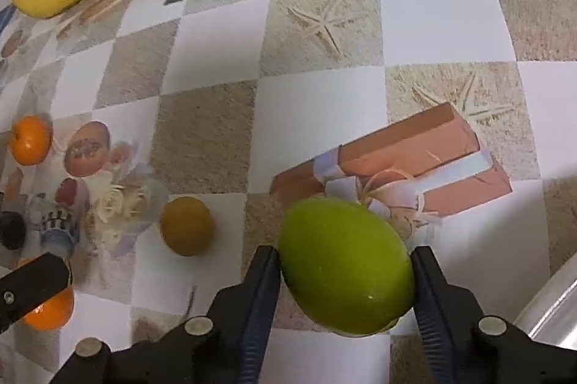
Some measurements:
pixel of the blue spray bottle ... blue spray bottle not found
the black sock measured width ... not in this picture
